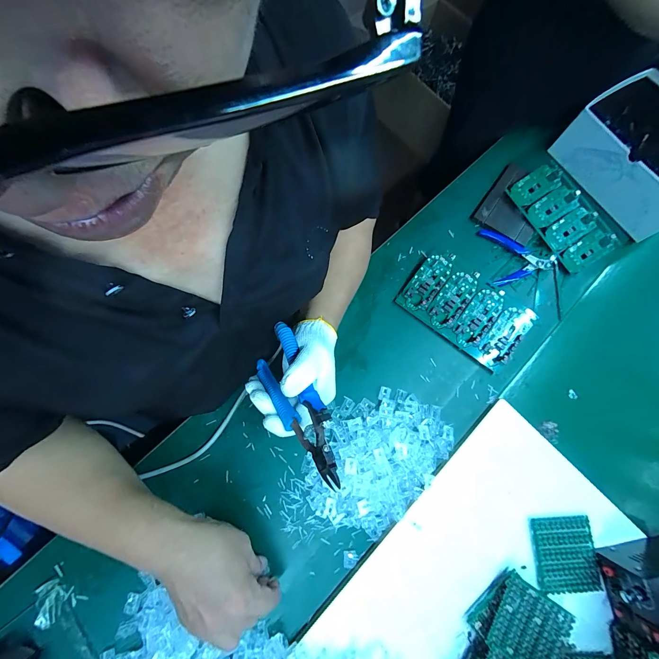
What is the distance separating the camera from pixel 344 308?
44.2 centimetres

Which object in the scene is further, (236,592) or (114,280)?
(236,592)

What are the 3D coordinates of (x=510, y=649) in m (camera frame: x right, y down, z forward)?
(0.211, 0.373, 0.361)

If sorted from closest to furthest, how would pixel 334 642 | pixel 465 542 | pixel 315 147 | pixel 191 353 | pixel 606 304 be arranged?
1. pixel 315 147
2. pixel 191 353
3. pixel 334 642
4. pixel 465 542
5. pixel 606 304

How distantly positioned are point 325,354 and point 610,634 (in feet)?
1.685

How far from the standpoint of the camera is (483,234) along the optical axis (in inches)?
20.29

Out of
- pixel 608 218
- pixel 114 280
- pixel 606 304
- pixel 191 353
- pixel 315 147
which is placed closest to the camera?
pixel 114 280

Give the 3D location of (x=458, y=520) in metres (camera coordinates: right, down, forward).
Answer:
(0.185, 0.275, 0.444)

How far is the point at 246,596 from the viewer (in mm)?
309

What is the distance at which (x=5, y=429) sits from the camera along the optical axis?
0.269 meters

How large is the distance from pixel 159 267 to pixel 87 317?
0.182ft

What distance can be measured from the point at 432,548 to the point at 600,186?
626 mm

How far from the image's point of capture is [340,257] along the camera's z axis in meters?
0.424

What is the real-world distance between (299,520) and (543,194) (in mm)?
620

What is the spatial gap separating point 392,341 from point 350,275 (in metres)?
0.121

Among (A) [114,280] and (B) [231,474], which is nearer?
(A) [114,280]

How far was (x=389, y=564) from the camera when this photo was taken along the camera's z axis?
1.399 ft

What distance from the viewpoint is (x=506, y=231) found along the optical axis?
0.508m

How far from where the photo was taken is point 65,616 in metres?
0.372

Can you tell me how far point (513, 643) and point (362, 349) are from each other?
0.391 m

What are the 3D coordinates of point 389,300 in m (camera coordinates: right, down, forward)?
(0.095, -0.045, 0.488)

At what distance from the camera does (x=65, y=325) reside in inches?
7.90
